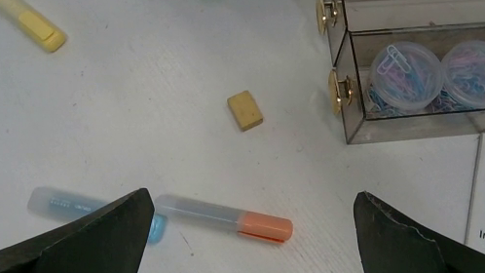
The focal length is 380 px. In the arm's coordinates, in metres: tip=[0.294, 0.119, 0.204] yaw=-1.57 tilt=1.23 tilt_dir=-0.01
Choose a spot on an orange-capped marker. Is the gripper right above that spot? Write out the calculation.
Orange-capped marker: at (275, 230)
Spot straight below the gripper: (254, 251)
Error right in the picture: about 0.017 m
Error up in the picture: about 0.015 m
Picture right, in the arm's axes = (cos(yaw), sin(yaw)) = (cos(-1.57), sin(-1.57)) = (0.001, -1.000)
Picture up, in the arm's axes = (-sin(yaw), cos(yaw)) = (1.000, 0.001)
Move = error right * picture right + error up * picture up = 0.017 * (0.001, -1.000) + 0.015 * (1.000, 0.001) = (0.015, -0.017) m
Goal = tip + move = (0.294, 0.119) + (0.015, -0.017) = (0.309, 0.102) m
Distance to move = sqrt(0.015^2 + (-0.017)^2) = 0.023 m
Lined up (within 0.02 m)? 0.023 >= 0.02, so no
